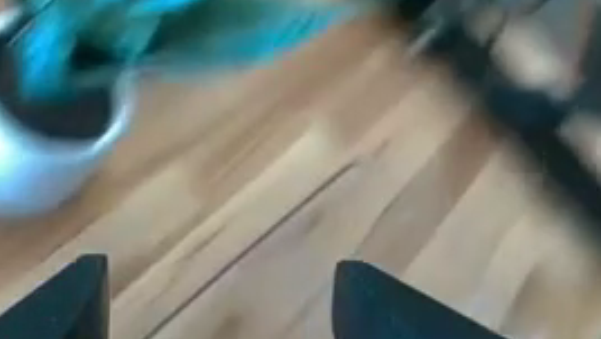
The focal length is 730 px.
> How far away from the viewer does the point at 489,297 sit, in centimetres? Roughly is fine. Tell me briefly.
Roughly 64 centimetres.
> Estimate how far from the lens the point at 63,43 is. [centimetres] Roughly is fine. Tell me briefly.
30 centimetres.
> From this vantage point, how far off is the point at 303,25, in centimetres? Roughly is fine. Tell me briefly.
34 centimetres or so.
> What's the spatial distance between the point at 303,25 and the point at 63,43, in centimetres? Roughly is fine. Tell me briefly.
Just about 11 centimetres.
